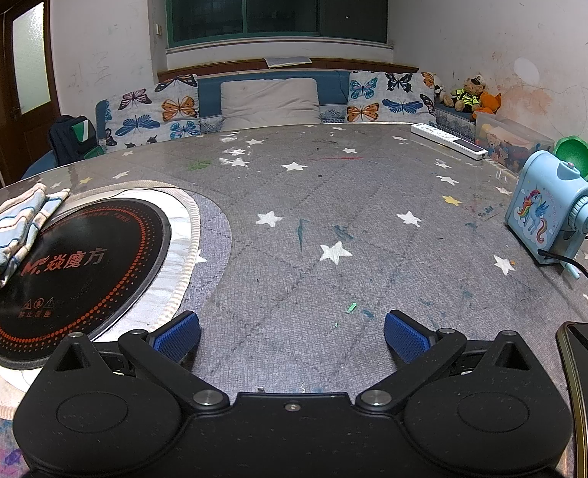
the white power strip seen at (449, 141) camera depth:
42.4 cm
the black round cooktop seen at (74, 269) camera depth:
19.4 cm
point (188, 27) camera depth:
185.2 cm
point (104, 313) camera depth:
15.9 cm
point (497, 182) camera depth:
32.3 cm
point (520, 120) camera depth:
114.9 cm
